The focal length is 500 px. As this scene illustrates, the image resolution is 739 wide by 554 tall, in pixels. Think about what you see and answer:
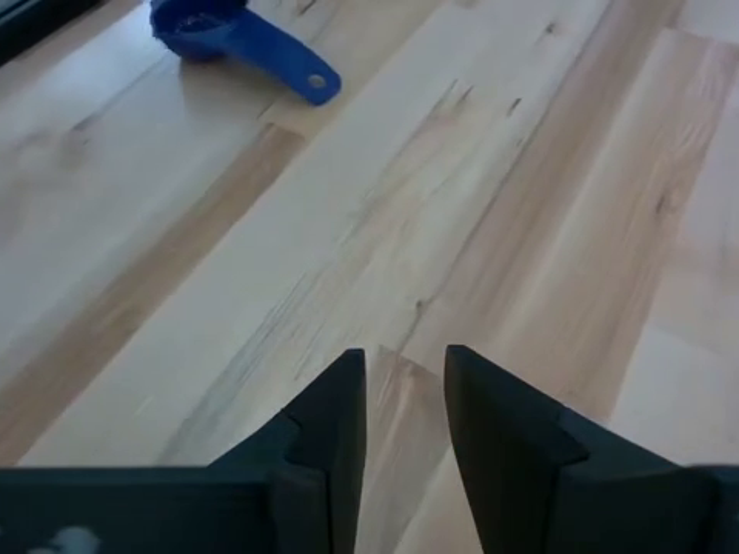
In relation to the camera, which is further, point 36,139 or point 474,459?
point 36,139

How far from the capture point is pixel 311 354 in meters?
0.195

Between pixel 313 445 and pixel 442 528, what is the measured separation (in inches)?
4.58

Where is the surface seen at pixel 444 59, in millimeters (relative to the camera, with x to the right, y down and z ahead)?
(44, -128, 294)

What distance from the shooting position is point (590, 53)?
0.289 m

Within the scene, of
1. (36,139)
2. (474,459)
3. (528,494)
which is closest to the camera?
(528,494)

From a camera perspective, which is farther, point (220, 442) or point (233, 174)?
point (233, 174)

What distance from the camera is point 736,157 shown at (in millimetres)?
239

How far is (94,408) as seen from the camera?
0.187 meters

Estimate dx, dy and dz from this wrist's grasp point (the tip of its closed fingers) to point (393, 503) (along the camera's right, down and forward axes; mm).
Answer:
(0, 55, 54)

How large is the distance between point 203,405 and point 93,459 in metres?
0.043

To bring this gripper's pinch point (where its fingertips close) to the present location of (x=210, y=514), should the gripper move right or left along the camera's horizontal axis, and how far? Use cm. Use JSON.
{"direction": "left", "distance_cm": 1.9}

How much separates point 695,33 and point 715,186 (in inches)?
4.88

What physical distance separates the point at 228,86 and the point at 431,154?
13.1cm

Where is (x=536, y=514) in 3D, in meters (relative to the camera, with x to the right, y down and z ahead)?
(0.021, 0.031, 0.064)

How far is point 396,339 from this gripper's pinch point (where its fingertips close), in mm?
87

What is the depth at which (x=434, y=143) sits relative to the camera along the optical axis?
0.256m

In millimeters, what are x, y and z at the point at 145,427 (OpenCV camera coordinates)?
(-83, 56, 182)

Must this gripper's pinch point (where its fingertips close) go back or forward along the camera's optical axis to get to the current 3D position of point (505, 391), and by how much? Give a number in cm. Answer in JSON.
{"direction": "back", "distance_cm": 2.8}

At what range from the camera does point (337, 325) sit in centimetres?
20.1

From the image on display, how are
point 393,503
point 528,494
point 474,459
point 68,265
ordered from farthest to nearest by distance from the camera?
point 68,265 → point 393,503 → point 474,459 → point 528,494

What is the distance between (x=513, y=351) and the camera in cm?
19.1

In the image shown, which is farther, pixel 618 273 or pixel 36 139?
pixel 36 139

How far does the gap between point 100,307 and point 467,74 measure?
0.226 metres

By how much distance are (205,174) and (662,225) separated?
217 millimetres

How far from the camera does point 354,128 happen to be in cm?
26.6

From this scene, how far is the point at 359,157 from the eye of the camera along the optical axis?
0.831ft
